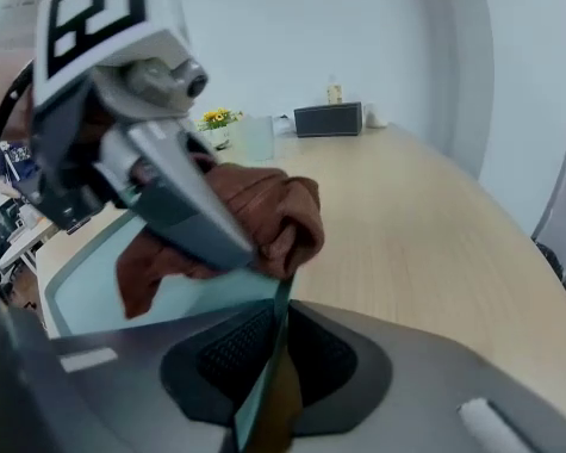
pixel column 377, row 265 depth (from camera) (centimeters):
13.1
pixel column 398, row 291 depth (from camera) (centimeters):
10.9
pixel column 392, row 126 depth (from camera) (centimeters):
55.7
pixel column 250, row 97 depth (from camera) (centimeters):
76.6
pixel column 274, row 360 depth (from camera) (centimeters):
10.4
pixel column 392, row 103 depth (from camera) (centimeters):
60.6
